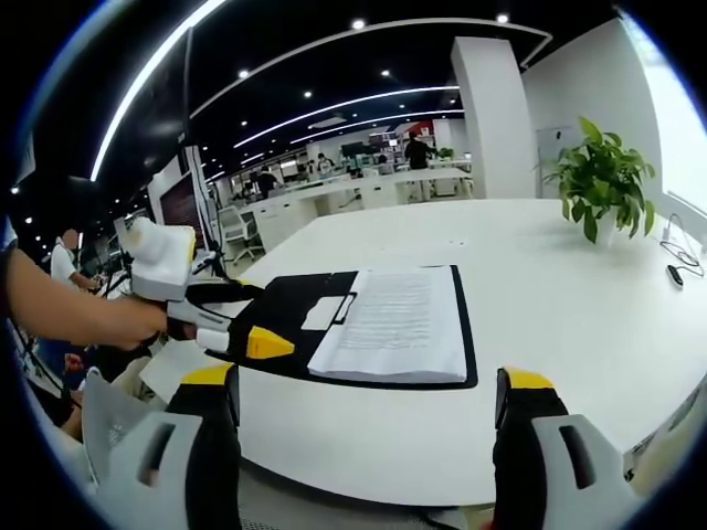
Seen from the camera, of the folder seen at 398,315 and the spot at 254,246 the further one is the spot at 254,246.
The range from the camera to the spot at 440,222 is 0.80 metres.
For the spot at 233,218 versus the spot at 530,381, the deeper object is the spot at 233,218.
